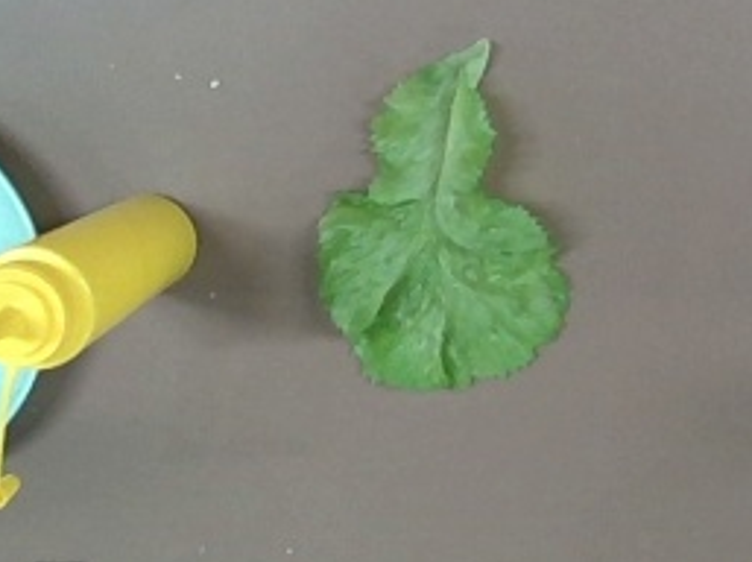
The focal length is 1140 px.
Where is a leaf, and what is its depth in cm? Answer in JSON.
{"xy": [446, 285], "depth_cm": 54.8}
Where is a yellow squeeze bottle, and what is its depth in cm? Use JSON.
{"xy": [48, 297], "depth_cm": 41.0}
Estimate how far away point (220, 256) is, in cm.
56.0
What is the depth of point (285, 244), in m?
0.56
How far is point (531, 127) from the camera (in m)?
0.54
